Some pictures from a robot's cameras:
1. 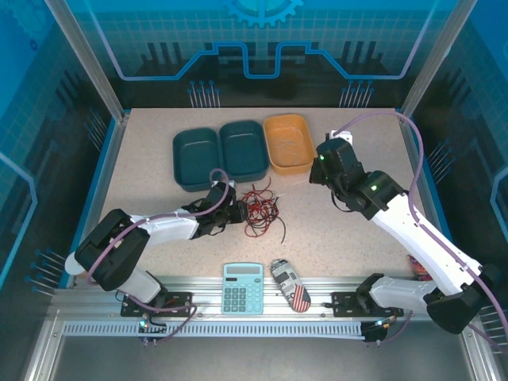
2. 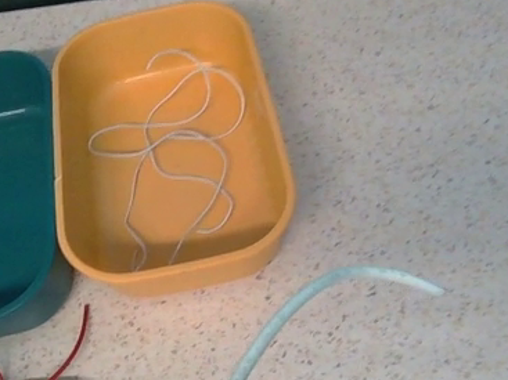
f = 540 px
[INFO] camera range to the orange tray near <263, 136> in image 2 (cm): 41.8
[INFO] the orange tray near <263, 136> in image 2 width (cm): 16.3
